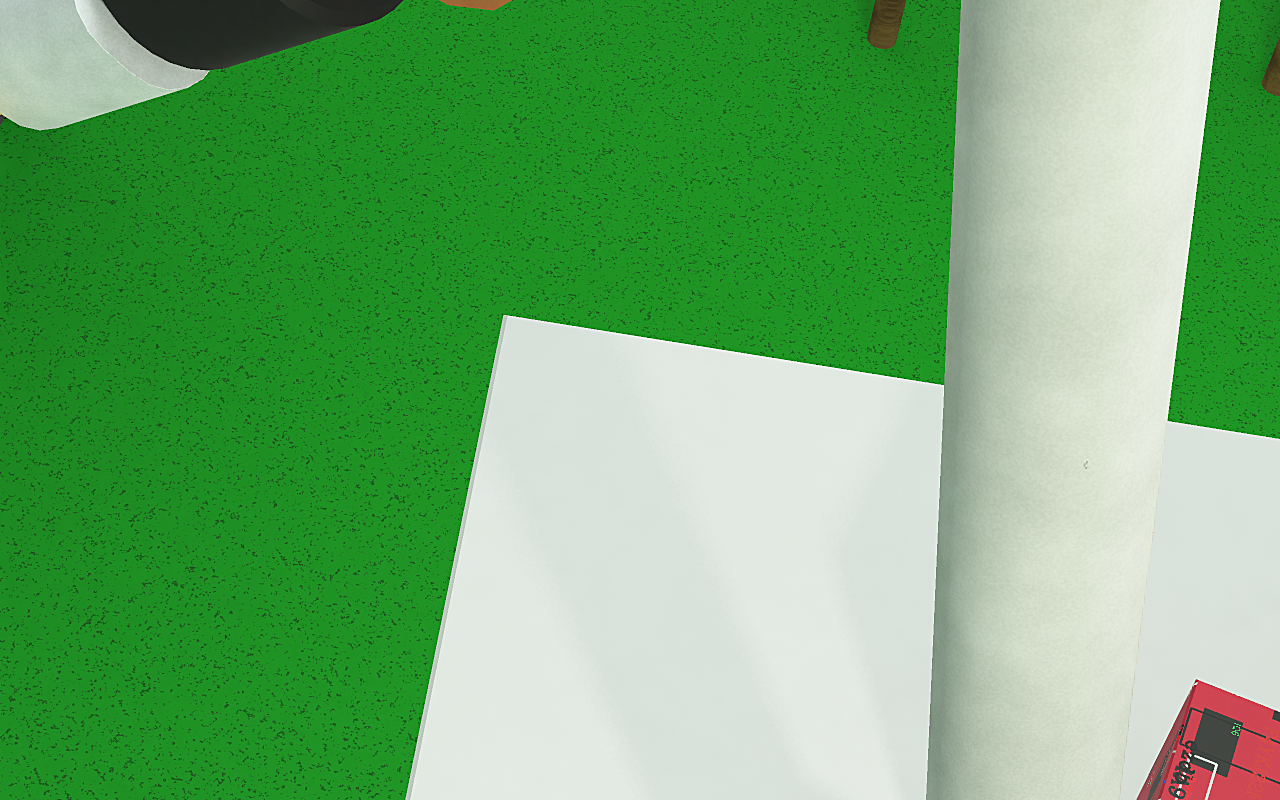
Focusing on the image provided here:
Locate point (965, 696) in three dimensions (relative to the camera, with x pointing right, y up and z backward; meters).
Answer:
(0.077, -0.070, -0.591)

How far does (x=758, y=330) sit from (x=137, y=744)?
0.636m

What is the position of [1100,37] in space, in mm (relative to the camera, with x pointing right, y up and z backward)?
(84, 66, -456)

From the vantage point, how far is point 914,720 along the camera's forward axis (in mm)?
1012

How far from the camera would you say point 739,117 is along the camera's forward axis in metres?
2.259

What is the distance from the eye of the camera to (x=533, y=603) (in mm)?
1029

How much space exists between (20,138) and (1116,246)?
1.773 m

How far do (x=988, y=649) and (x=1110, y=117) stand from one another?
0.503 ft

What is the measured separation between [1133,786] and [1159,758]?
0.155 metres

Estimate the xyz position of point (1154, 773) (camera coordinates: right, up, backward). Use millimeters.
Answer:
(175, -127, -850)

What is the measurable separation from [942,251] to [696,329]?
9.70 inches

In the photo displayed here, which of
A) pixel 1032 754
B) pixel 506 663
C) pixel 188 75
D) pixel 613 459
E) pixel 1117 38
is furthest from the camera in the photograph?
pixel 613 459

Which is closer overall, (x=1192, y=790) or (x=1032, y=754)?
(x=1032, y=754)

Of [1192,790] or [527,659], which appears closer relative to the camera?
[1192,790]

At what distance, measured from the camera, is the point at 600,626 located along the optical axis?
1.025 m

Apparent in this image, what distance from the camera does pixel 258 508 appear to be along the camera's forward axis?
1.908 metres

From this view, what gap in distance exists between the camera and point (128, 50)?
0.650 m

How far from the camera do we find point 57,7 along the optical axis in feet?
2.116

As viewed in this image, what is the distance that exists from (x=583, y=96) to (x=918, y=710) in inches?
51.63

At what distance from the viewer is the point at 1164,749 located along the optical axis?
2.778 ft

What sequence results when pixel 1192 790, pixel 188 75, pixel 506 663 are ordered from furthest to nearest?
pixel 506 663
pixel 1192 790
pixel 188 75

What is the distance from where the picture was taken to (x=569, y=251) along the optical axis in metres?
2.124

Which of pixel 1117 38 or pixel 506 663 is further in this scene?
pixel 506 663
